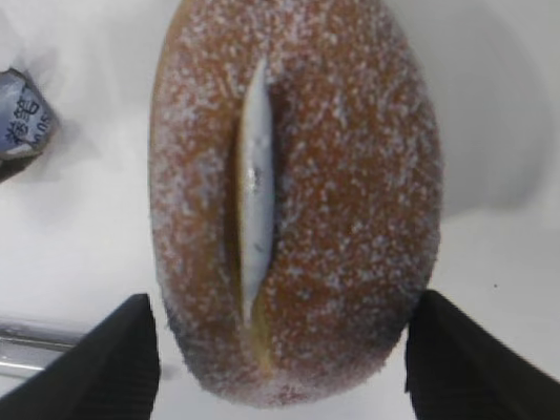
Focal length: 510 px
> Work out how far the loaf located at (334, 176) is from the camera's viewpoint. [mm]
About 89 millimeters
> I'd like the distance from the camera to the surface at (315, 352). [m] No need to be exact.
About 0.10 meters
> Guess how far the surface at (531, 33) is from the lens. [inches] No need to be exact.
About 5 inches
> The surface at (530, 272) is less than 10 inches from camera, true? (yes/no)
Yes
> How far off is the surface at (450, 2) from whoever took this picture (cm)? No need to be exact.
About 14 centimeters
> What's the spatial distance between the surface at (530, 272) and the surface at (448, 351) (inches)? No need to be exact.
About 3 inches
